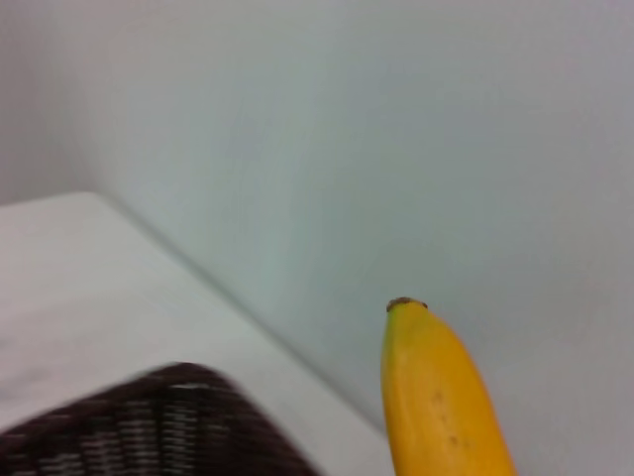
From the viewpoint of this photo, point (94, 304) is 65.1 centimeters away.
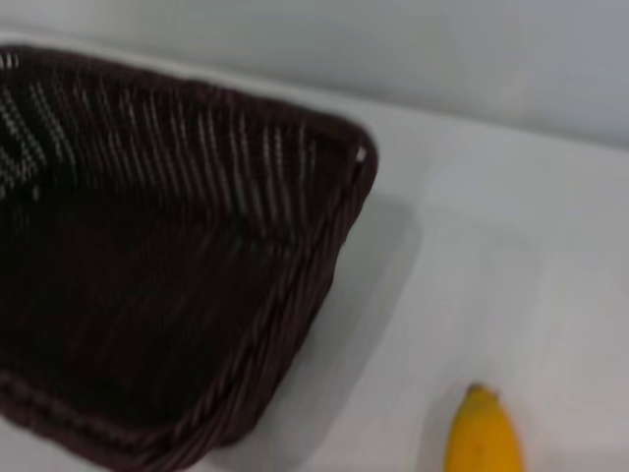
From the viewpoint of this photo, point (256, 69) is 58.5 centimeters away.
